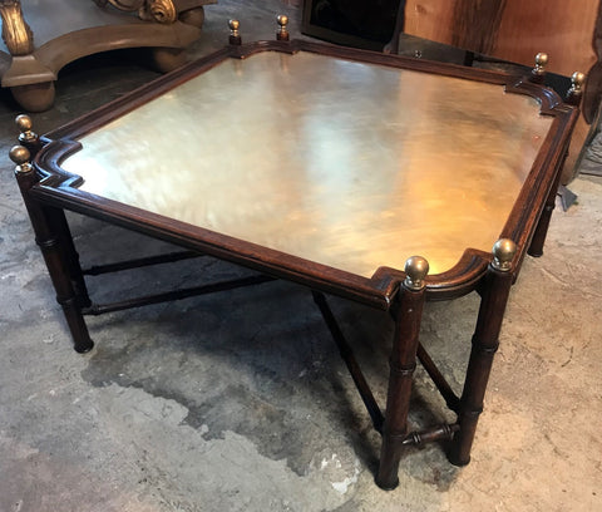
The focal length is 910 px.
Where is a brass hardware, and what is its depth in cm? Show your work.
Pixel: (415, 272)
Edge pixels: (413, 289), (418, 256)
Apparent span = sqrt((418 - 413)^2 + (289 - 256)^2) = 33 px
Physical span: about 5.1 cm
Distance = focal length * physical span / apparent span = 910 * 5.1 / 33 = 140.6 cm
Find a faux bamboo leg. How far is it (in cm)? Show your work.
Pixel: (401, 370)
Edge pixels: (386, 488), (417, 257)
Apparent span = sqrt((417 - 386)^2 + (488 - 257)^2) = 233 px
Physical span: about 38.5 cm
Distance = focal length * physical span / apparent span = 910 * 38.5 / 233 = 150.4 cm
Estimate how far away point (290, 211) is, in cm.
168.0
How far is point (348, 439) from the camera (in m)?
1.79
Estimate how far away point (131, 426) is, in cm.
180.9
